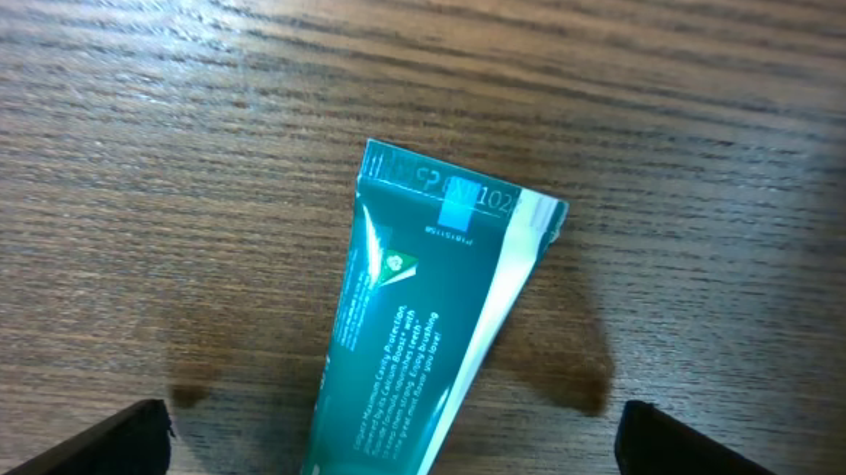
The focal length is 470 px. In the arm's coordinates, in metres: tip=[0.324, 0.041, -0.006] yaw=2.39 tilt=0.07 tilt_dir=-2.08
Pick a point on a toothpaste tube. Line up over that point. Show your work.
Toothpaste tube: pixel (416, 358)
Where the gripper would land: (391, 423)
Offset right in the image ≈ 0.004 m
Offset up in the image ≈ 0.022 m
Image right, in the arm's axes = (cos(yaw), sin(yaw)) = (cos(2.39), sin(2.39)) = (-0.731, 0.683)
Image up, in the arm's axes = (-sin(yaw), cos(yaw)) = (-0.683, -0.731)
Move = offset right × image right + offset up × image up = 0.004 × (-0.731, 0.683) + 0.022 × (-0.683, -0.731) = (-0.018, -0.013) m
New position = tip + move = (0.324, 0.041) + (-0.018, -0.013) = (0.306, 0.028) m
Length of the move = √((-0.018)² + (-0.013)²) = 0.022 m
Lined up already (within 0.02 m)? 0.022 ≥ 0.02, so no
